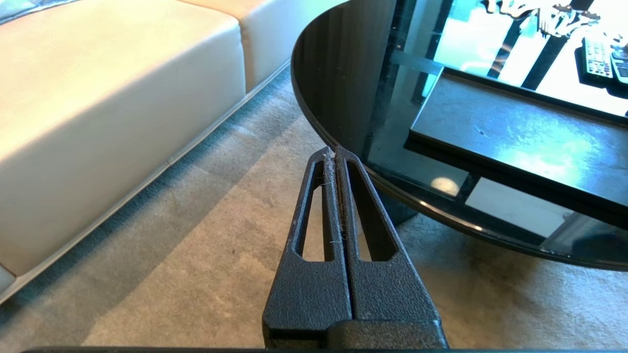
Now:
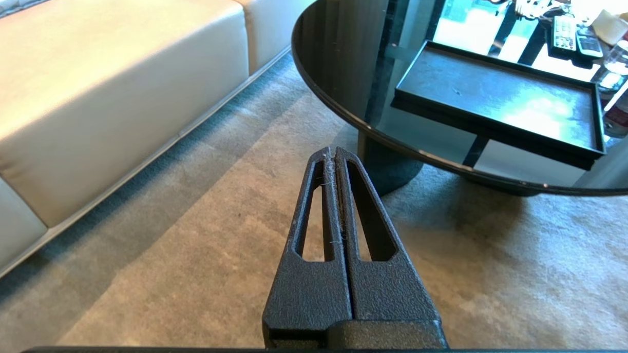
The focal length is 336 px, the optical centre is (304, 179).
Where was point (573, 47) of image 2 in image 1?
[609, 74]
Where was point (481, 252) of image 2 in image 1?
[500, 296]
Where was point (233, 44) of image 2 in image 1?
[228, 62]
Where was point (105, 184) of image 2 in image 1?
[83, 223]
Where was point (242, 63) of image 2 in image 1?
[239, 81]
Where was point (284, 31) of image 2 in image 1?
[285, 44]
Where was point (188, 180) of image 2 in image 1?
[179, 210]
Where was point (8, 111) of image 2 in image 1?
out of view
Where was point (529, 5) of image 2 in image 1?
[554, 21]
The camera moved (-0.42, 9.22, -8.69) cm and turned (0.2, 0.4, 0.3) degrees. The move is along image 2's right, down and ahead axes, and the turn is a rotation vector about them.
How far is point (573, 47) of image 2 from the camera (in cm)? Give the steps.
Match in image 1: (609, 74)
Lens distortion: small
With the camera's turn undone = (609, 74) rotated by (-0.2, -0.4, -0.3) degrees = (604, 74)
Parallax in x = 604 − 573 = 31 px
Pixels from centre = 604 − 304 = 300 px
Depth = (focal length × move right − pixels from centre × move ahead) ÷ parallax = (336 × (-0.42) − 300 × (-8.69)) ÷ 31 = (-141.12 − (-2607)) ÷ 31 = 2465.88 ÷ 31 = 79.5 cm
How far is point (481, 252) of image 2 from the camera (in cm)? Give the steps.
Match in image 1: (500, 296)
Lens distortion: small
With the camera's turn undone = (500, 296) rotated by (-0.2, -0.4, -0.3) degrees = (498, 296)
Parallax in y = 296 − 252 = 44 px
Pixels from centre = 296 − 179 = 117 px
Depth = (focal length × move down − pixels from centre × move ahead) ÷ parallax = (336 × 9.22 − 117 × (-8.69)) ÷ 44 = (3097.92 − (-1016.73)) ÷ 44 = 4114.65 ÷ 44 = 93.5 cm
